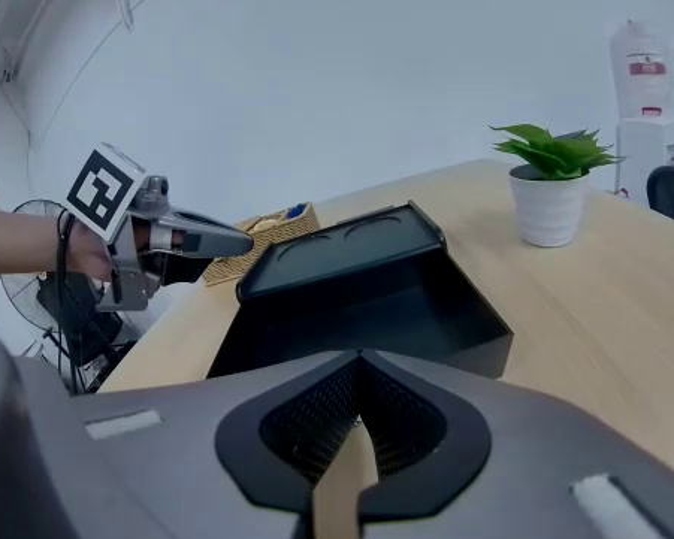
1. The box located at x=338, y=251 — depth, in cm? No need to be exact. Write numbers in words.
Twenty-eight centimetres.
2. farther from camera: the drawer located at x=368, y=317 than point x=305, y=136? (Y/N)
N.
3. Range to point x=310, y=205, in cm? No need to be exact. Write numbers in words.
Forty-nine centimetres.
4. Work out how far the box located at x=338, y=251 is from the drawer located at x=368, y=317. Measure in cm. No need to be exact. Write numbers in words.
Nine centimetres.
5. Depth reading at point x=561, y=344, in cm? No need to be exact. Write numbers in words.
Thirteen centimetres.
